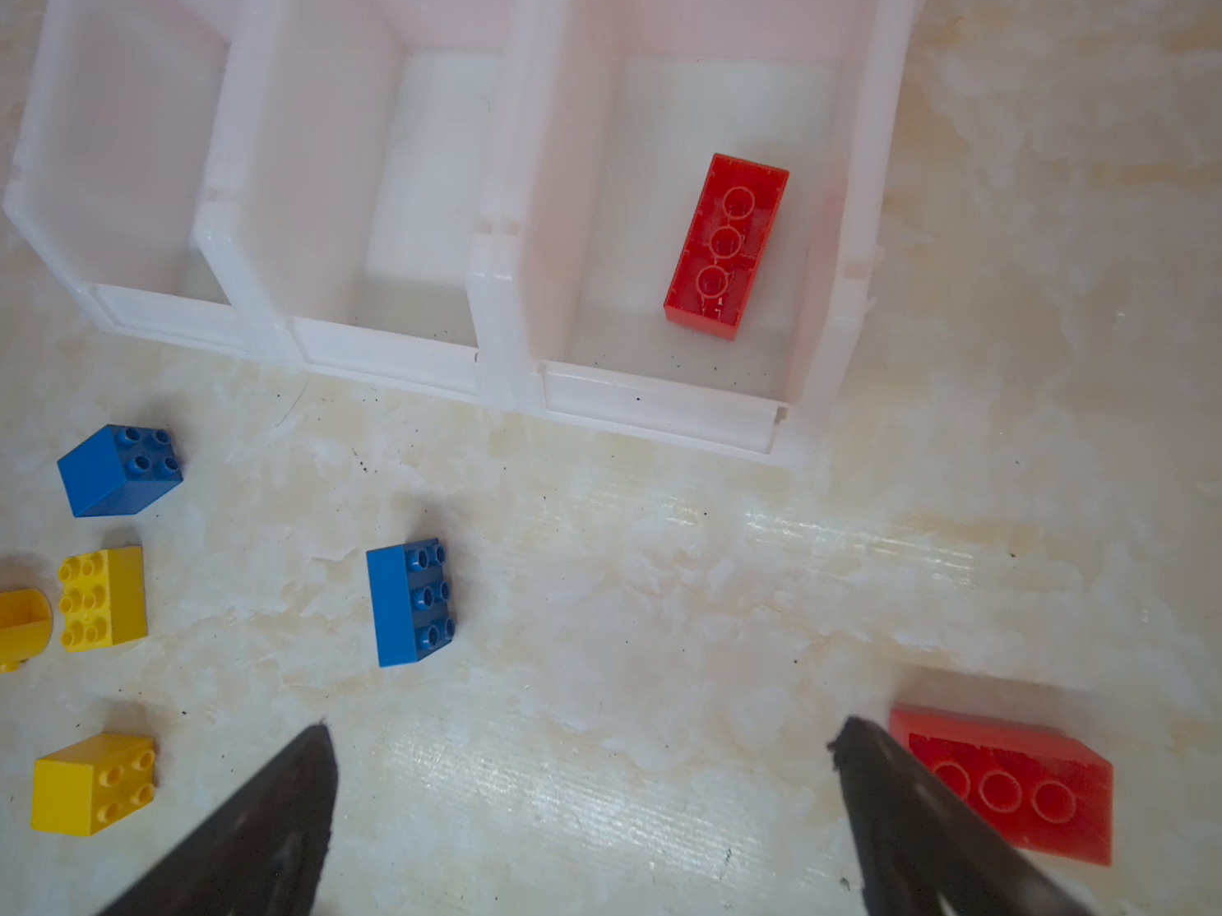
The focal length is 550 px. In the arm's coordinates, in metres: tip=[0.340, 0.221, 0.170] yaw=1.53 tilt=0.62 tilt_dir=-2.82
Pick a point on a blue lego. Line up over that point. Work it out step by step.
Blue lego: pixel (121, 469)
Spot straight below the gripper: (665, 601)
Gap right in the image: about -0.274 m
Gap up in the image: about 0.058 m
Image right, in the arm's axes = (cos(yaw), sin(yaw)) = (cos(1.53), sin(1.53)) = (0.041, 0.999)
Image up, in the arm's axes = (-sin(yaw), cos(yaw)) = (-0.999, 0.041)
Move = gap right * image right + gap up * image up = -0.274 * (0.041, 0.999) + 0.058 * (-0.999, 0.041) = (-0.069, -0.271) m
Target = tip + move = (0.340, 0.221) + (-0.069, -0.271) = (0.271, -0.050) m
Distance to move = sqrt((-0.069)^2 + (-0.271)^2) = 0.280 m
Lined up to begin with (within 0.02 m)? 0.280 >= 0.02, so no
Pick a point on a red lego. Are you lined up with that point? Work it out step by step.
Red lego: pixel (729, 229)
Spot straight below the gripper: (665, 601)
Gap right in the image: about 0.031 m
Gap up in the image: about 0.145 m
Image right, in the arm's axes = (cos(yaw), sin(yaw)) = (cos(1.53), sin(1.53)) = (0.041, 0.999)
Image up, in the arm's axes = (-sin(yaw), cos(yaw)) = (-0.999, 0.041)
Move = gap right * image right + gap up * image up = 0.031 * (0.041, 0.999) + 0.145 * (-0.999, 0.041) = (-0.144, 0.037) m
Target = tip + move = (0.340, 0.221) + (-0.144, 0.037) = (0.196, 0.258) m
Distance to move = sqrt((-0.144)^2 + 0.037^2) = 0.149 m
Lined up (within 0.02 m)? 0.149 >= 0.02, so no
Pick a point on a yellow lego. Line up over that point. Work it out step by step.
Yellow lego: pixel (94, 778)
Spot straight below the gripper: (665, 601)
Gap right in the image: about -0.281 m
Gap up in the image: about -0.085 m
Image right, in the arm's axes = (cos(yaw), sin(yaw)) = (cos(1.53), sin(1.53)) = (0.041, 0.999)
Image up, in the arm's axes = (-sin(yaw), cos(yaw)) = (-0.999, 0.041)
Move = gap right * image right + gap up * image up = -0.281 * (0.041, 0.999) + (-0.085) * (-0.999, 0.041) = (0.073, -0.284) m
Target = tip + move = (0.340, 0.221) + (0.073, -0.284) = (0.413, -0.063) m
Distance to move = sqrt(0.073^2 + (-0.284)^2) = 0.293 m
Lined up to begin with (within 0.02 m)? 0.293 >= 0.02, so no
